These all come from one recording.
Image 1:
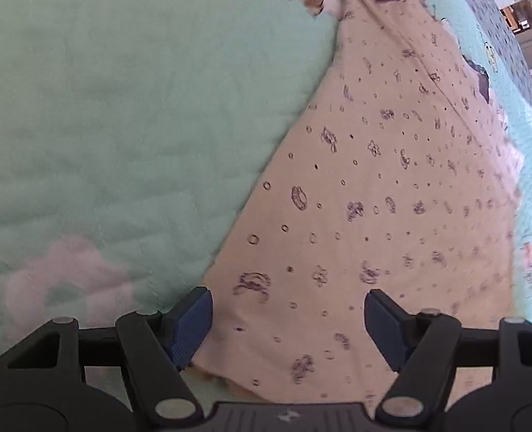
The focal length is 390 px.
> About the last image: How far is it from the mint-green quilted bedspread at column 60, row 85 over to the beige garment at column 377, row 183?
20 centimeters.
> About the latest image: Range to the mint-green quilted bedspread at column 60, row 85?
13 centimeters.
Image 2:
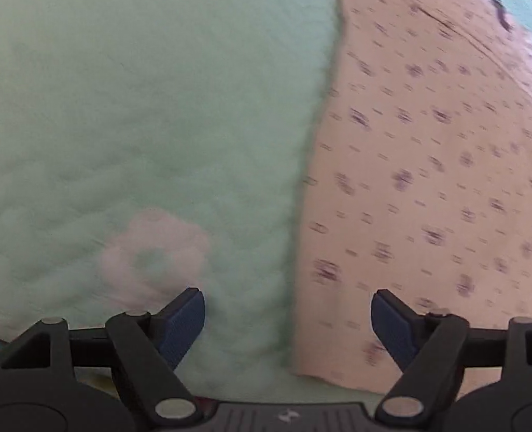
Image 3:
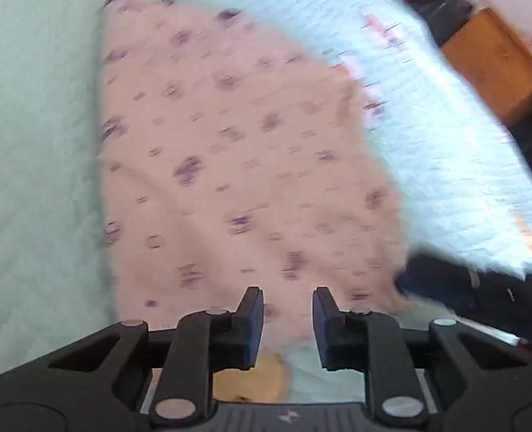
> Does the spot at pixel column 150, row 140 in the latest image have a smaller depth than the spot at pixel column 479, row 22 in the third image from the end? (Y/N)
Y.
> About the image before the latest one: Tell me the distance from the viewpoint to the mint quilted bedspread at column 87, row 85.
16 centimeters.
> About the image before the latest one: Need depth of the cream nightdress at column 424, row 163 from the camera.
24 centimeters.
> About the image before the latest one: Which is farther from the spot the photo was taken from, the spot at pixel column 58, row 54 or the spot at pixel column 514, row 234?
The spot at pixel column 514, row 234.
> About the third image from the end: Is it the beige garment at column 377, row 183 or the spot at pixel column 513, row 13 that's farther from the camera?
The spot at pixel column 513, row 13.
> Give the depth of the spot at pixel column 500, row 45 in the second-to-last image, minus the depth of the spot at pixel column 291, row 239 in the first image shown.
22 centimeters.
